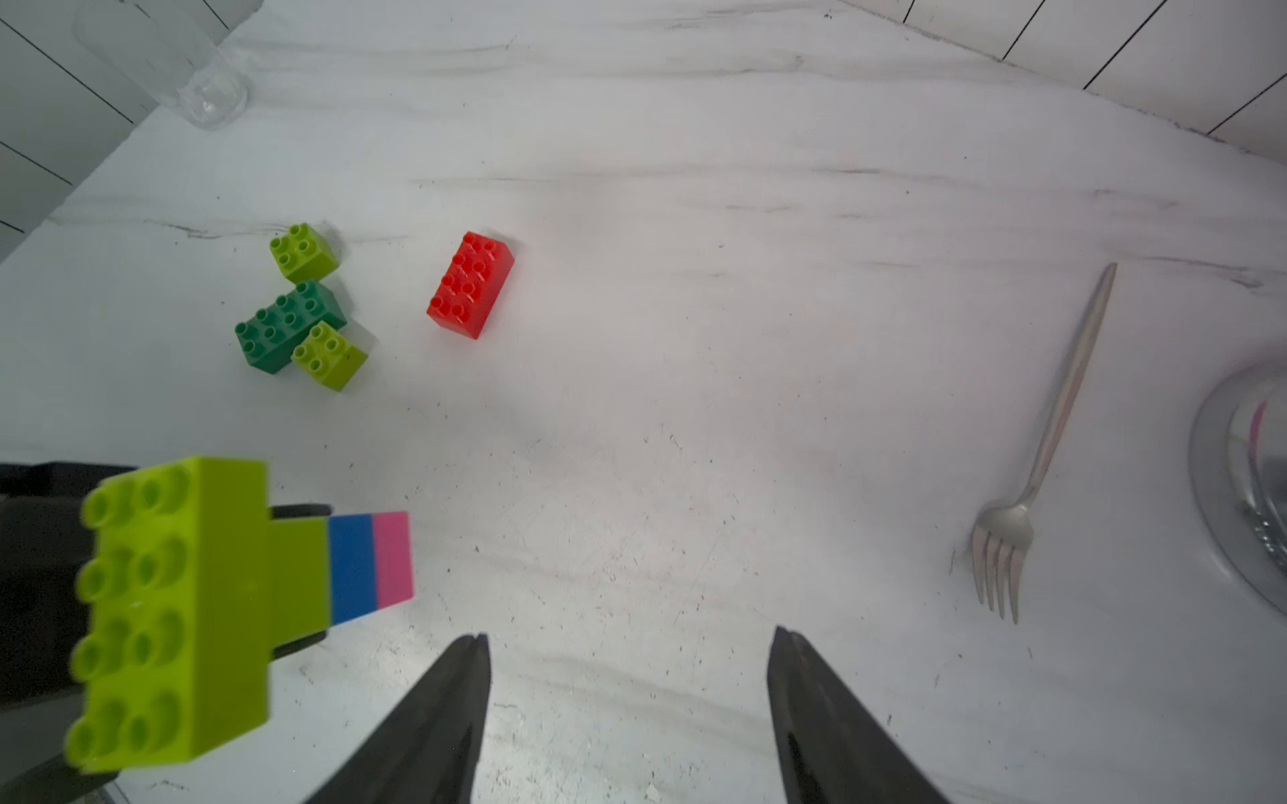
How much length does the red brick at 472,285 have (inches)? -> 2.6 inches.
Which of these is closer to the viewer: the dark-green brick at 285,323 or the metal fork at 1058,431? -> The metal fork.
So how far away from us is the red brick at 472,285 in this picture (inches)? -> 12.0 inches.
